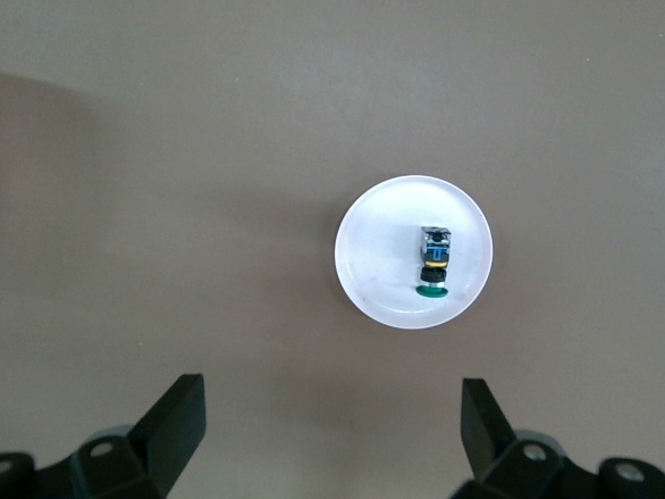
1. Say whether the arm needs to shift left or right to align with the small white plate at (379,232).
right
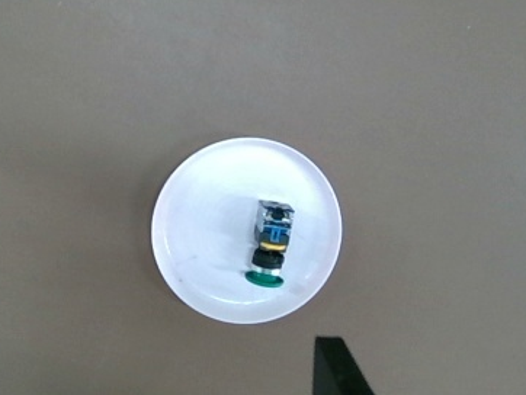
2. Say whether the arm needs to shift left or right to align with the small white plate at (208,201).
right
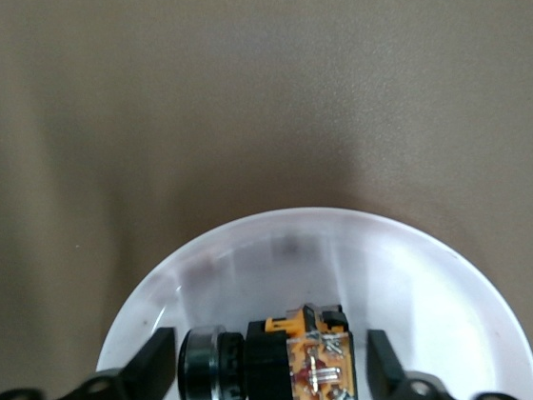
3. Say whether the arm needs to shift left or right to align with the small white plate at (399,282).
right
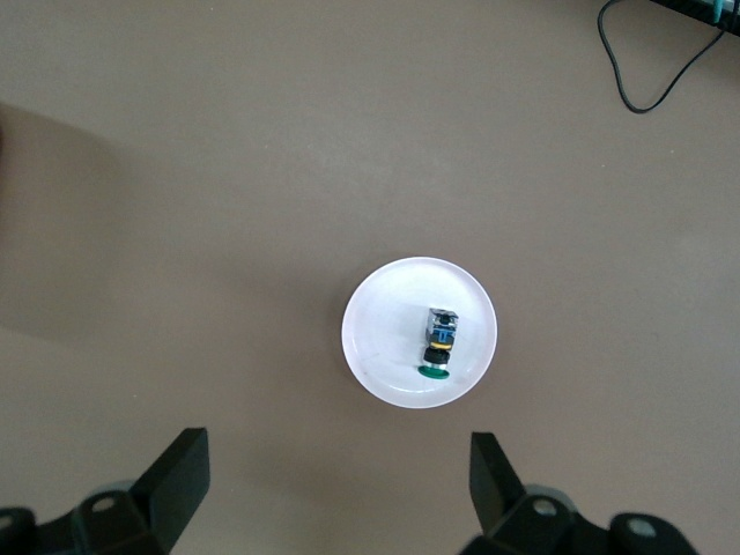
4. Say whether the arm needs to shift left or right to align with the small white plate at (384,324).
right
